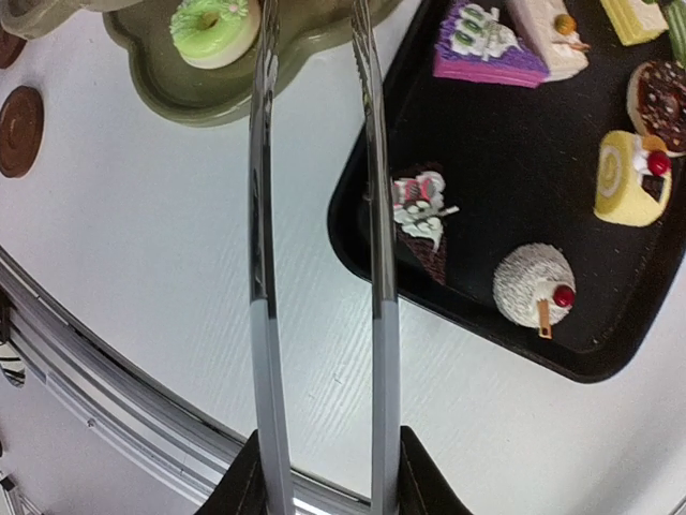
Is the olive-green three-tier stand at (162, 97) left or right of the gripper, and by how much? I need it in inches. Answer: 5.3 in to the left
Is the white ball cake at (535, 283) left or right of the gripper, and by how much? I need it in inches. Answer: 4.8 in to the right
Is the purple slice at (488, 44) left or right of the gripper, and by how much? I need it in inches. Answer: 3.6 in to the right
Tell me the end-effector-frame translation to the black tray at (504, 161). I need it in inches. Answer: 4.5 in to the right / 1.9 in up / 6.4 in forward
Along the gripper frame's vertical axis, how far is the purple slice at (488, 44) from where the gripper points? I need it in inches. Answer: 4.7 in up
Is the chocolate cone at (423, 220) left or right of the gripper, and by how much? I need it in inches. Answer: 2.0 in to the right
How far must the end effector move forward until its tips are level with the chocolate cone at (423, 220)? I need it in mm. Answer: roughly 126 mm
